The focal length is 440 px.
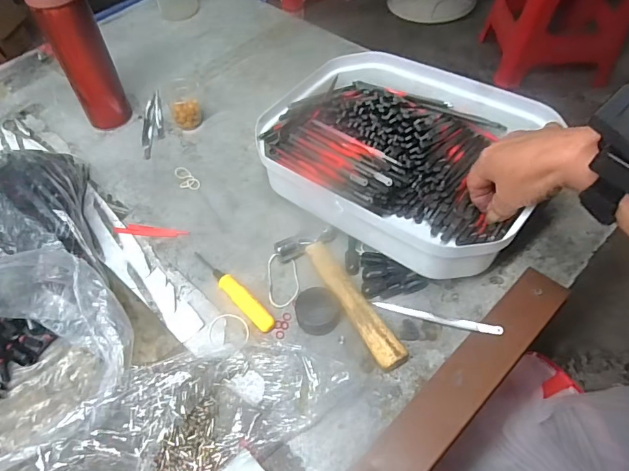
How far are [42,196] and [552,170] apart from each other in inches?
17.61

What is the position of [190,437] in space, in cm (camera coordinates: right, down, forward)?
(-9.6, 15.6, 32.8)

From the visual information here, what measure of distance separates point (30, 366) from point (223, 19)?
2.019 ft

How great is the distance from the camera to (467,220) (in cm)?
44.2

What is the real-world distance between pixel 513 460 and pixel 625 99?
704 mm

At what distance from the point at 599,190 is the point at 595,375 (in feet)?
2.986

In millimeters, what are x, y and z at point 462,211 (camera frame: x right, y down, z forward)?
(145, -23, 447)

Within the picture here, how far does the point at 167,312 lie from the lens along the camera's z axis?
40.3cm

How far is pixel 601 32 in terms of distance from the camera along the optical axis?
1.734 m

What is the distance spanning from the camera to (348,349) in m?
0.380

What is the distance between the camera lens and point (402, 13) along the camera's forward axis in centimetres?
200.8

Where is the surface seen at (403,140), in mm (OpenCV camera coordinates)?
(86, -93, 437)

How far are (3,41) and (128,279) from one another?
6.224ft

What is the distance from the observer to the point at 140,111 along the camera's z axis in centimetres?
58.9

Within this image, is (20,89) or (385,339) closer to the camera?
(385,339)

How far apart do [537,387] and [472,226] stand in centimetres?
54.2

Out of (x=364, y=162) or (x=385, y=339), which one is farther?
(x=364, y=162)

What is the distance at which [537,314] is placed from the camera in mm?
393

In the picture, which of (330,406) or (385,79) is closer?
(330,406)

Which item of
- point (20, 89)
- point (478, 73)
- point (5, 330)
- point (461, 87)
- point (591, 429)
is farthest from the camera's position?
point (478, 73)

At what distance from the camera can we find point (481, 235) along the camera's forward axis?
0.426 meters

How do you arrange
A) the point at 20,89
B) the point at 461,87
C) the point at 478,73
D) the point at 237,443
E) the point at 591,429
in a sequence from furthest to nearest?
the point at 478,73
the point at 591,429
the point at 20,89
the point at 461,87
the point at 237,443

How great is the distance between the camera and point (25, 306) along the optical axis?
37.3 centimetres
